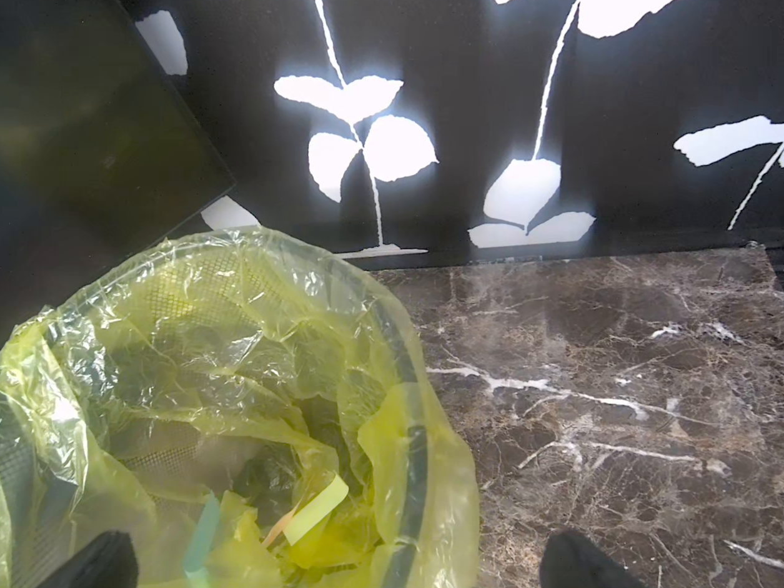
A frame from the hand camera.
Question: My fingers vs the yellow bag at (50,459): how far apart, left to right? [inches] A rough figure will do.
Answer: Approximately 6 inches left.

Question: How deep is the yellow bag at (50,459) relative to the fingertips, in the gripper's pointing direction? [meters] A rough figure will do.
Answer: 0.11 meters forward.

